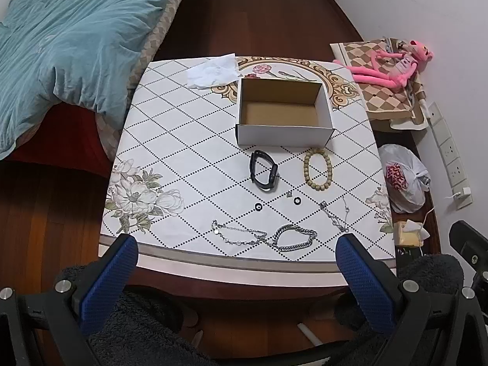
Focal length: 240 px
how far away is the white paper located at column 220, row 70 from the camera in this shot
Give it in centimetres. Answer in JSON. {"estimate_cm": 56.6}
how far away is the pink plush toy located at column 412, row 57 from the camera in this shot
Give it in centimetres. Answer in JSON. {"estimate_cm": 73.8}
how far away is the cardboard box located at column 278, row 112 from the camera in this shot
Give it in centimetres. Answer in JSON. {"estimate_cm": 51.2}
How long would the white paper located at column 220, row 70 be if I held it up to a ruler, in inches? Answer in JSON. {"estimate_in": 5.0}
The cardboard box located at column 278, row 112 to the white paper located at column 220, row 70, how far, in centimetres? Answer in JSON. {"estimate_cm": 18.8}
